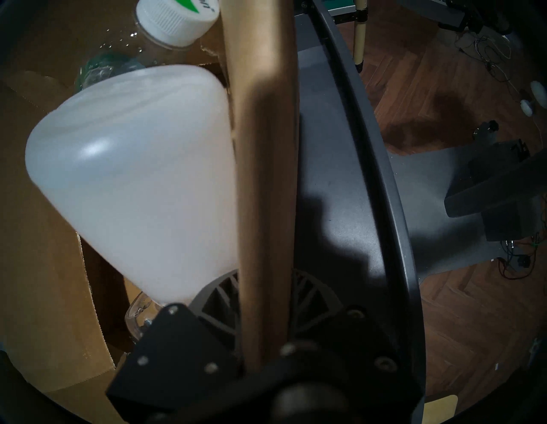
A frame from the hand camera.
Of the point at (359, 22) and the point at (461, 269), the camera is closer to the point at (359, 22).
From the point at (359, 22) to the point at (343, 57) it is 29.1 cm.
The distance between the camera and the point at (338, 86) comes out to 27.1 cm.
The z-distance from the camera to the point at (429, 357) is 83.6 cm.
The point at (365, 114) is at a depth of 22.7 cm.
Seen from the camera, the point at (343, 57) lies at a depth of 22.7 cm.
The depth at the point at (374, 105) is 103.8 cm.
